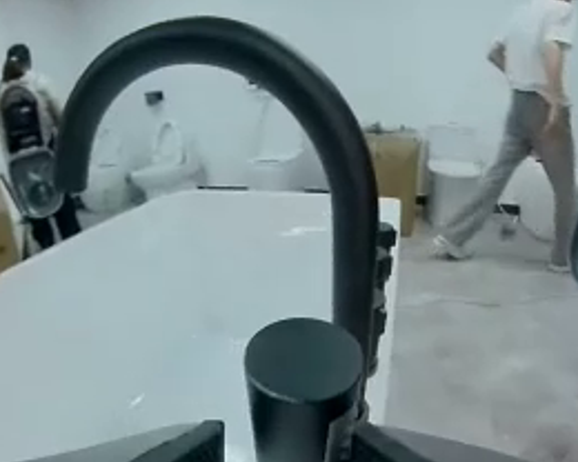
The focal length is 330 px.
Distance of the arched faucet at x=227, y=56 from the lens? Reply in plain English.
From where the picture was taken, the arched faucet at x=227, y=56 is about 0.5 ft away.
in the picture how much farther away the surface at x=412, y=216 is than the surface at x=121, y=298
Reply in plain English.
The extra depth of the surface at x=412, y=216 over the surface at x=121, y=298 is 4.3 ft.
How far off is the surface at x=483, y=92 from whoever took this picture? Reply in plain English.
Along the camera's viewing axis, the surface at x=483, y=92 is 7.8 ft out.
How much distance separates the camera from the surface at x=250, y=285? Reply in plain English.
The camera is separated from the surface at x=250, y=285 by 3.3 ft.
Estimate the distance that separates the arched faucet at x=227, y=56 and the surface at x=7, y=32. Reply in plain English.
The distance of the arched faucet at x=227, y=56 from the surface at x=7, y=32 is about 13.5 ft.
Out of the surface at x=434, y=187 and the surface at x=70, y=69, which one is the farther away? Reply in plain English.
Checking the surface at x=434, y=187 against the surface at x=70, y=69, the farther from the camera turns out to be the surface at x=70, y=69.
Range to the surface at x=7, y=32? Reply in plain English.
From where the picture was taken, the surface at x=7, y=32 is about 8.3 ft away.
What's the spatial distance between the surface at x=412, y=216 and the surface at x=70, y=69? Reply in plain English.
From the surface at x=412, y=216 to the surface at x=70, y=69 it is 12.7 ft.
